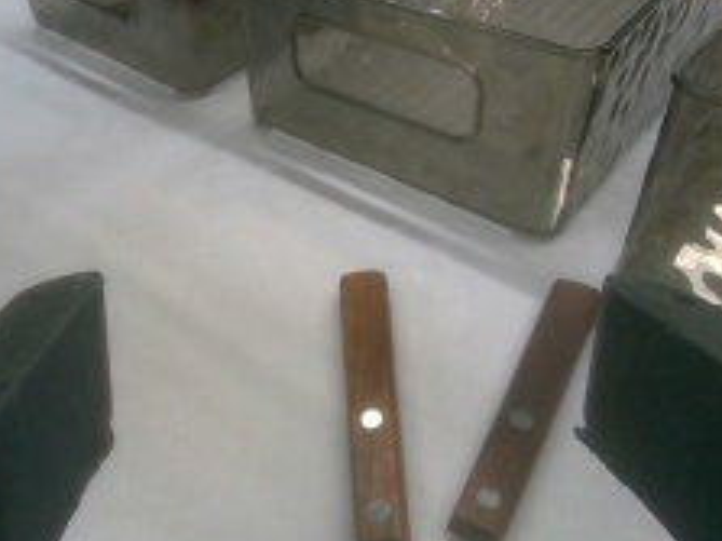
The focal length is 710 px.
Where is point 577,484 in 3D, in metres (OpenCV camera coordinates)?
(0.058, 0.058, 0.198)

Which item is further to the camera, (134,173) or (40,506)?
(134,173)

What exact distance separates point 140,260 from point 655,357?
0.684 feet

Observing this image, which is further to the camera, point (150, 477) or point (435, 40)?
point (435, 40)

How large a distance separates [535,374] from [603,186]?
0.113 metres

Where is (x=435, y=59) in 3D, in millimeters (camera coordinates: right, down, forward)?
(25, -72, 246)

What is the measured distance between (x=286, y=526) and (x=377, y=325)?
68 millimetres

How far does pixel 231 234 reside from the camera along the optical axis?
0.271 m

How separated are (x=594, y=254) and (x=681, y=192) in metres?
0.050

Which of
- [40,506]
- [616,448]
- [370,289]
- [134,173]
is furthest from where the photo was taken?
[134,173]

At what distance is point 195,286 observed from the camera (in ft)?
0.823

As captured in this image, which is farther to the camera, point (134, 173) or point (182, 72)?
point (182, 72)

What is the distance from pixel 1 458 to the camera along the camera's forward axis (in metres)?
0.063

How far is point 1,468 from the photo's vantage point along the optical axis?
63mm

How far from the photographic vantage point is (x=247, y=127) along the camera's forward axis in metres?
0.325

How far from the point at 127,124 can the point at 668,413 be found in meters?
0.295

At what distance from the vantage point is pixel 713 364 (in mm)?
82

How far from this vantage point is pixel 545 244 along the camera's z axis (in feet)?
0.881

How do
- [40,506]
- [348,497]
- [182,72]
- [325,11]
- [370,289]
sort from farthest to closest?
[182,72] > [325,11] > [370,289] > [348,497] > [40,506]

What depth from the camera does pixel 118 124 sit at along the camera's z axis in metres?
0.329

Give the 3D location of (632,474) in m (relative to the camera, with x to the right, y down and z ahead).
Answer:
(0.035, 0.027, 0.096)

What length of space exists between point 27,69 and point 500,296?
284 mm

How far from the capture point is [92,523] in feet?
0.608
